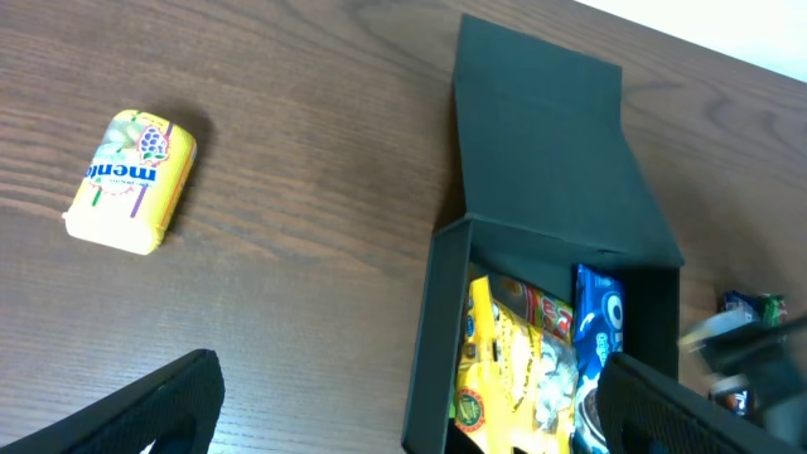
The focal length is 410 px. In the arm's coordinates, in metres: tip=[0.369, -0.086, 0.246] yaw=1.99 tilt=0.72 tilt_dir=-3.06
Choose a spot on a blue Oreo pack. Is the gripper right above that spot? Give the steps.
Blue Oreo pack: at (598, 304)
Spot straight below the gripper: (318, 331)
Gap right in the image ≈ 0.237 m
Gap up in the image ≈ 0.023 m
Image right, in the arm's axes = (cos(yaw), sin(yaw)) = (cos(1.99), sin(1.99)) = (-0.407, 0.913)
Image up, in the arm's axes = (-sin(yaw), cos(yaw)) = (-0.913, -0.407)
Move = gap right × image right + gap up × image up = 0.237 × (-0.407, 0.913) + 0.023 × (-0.913, -0.407) = (-0.117, 0.207) m
Goal = tip + move = (0.369, -0.086) + (-0.117, 0.207) = (0.252, 0.121) m
Length of the move = √((-0.117)² + 0.207²) = 0.238 m
Lined up (within 0.02 m)? 0.238 ≥ 0.02, so no
